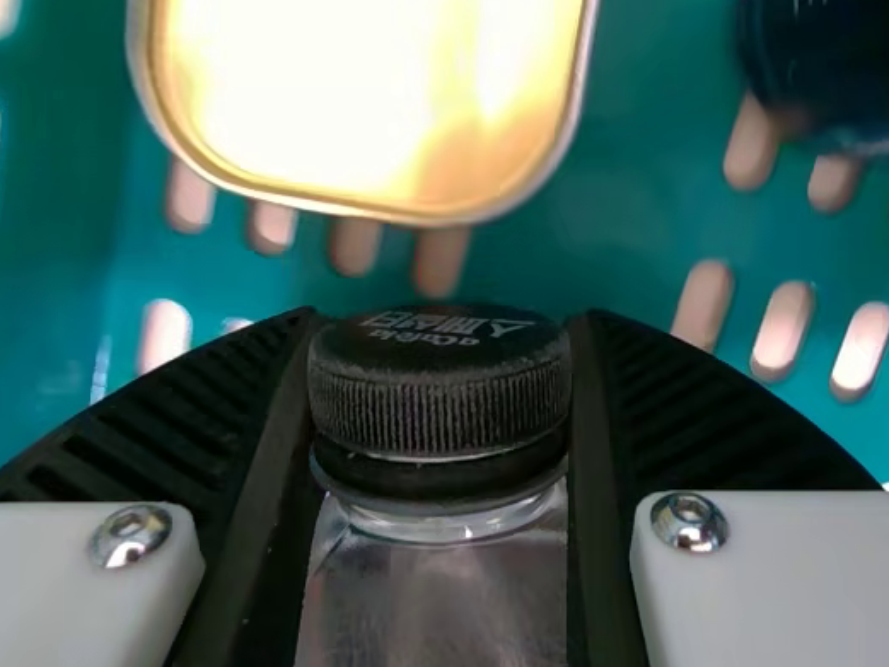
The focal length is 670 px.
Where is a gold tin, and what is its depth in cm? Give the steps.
Pixel: (357, 43)
Opposite edges: (128, 46), (587, 46)
Size in the image = 587 - 128 = 459 px
Real size ≈ 5.7 cm
Depth = focal length * real size / size in the image = 670 * 5.7 / 459 = 8.3 cm
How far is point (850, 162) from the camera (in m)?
0.132
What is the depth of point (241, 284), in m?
0.140
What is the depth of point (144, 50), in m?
0.081
